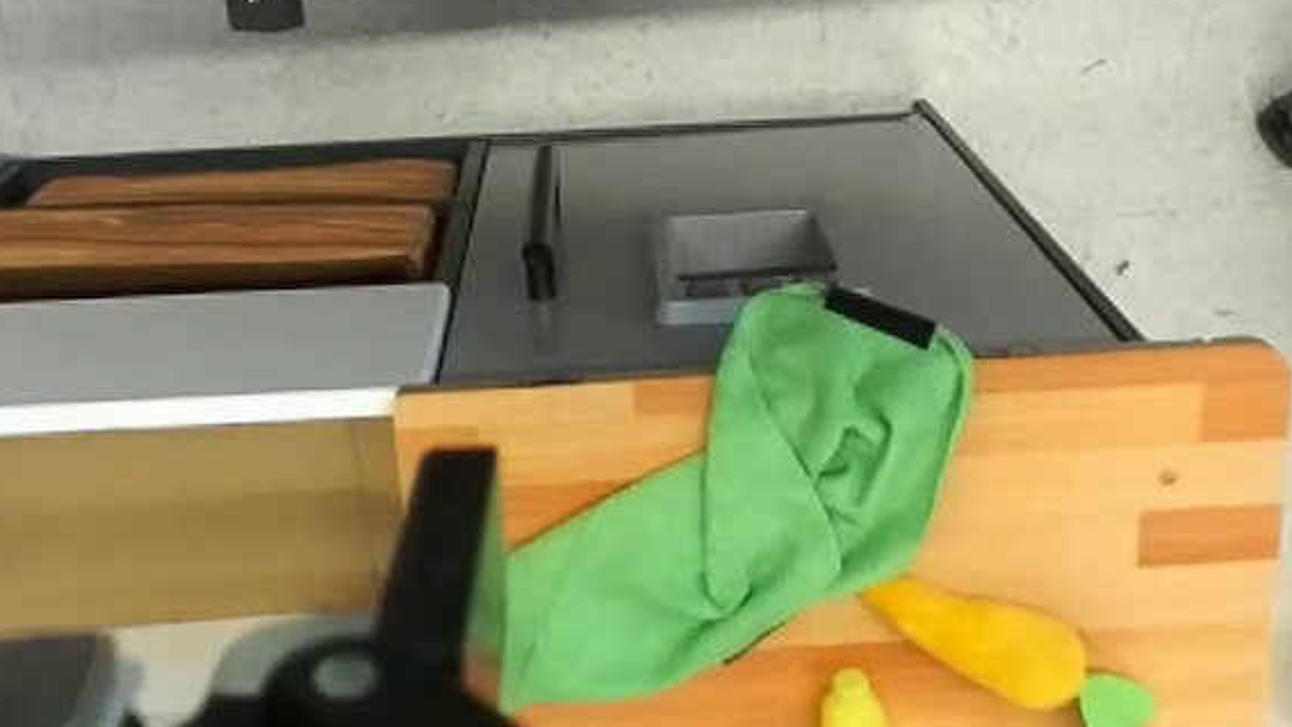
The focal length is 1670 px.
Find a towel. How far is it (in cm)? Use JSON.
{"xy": [764, 527], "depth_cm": 70.6}
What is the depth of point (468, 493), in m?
0.140
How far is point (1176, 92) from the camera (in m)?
1.260
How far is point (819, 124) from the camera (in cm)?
124.3
